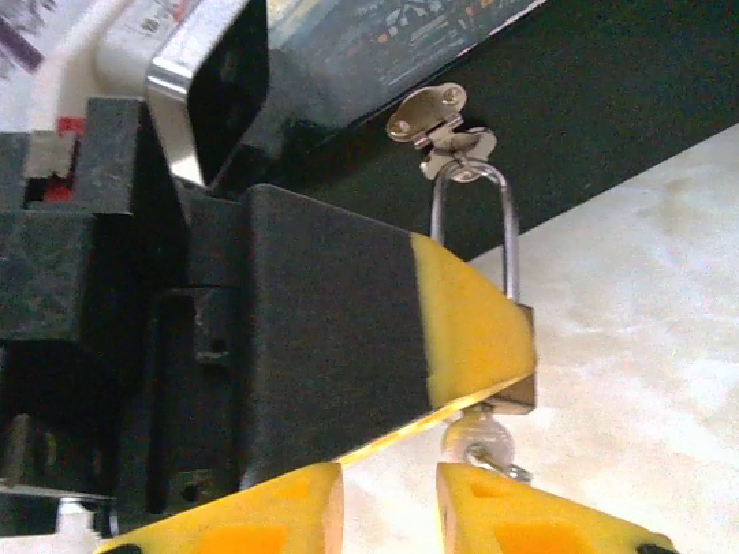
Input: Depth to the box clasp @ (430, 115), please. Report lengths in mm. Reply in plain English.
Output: The box clasp @ (430, 115) sits 141 mm from the camera.
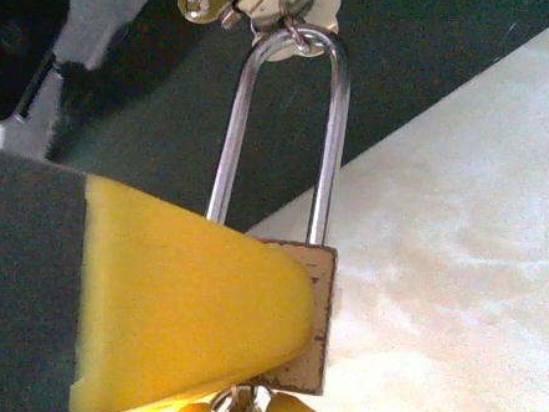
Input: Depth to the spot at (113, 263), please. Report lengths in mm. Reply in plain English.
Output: The spot at (113, 263) sits 66 mm from the camera.
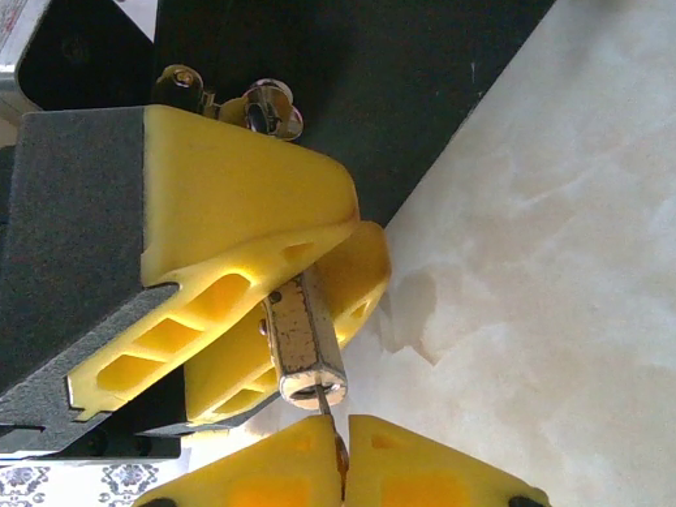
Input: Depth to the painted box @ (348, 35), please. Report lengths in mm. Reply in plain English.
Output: The painted box @ (348, 35) sits 116 mm from the camera.
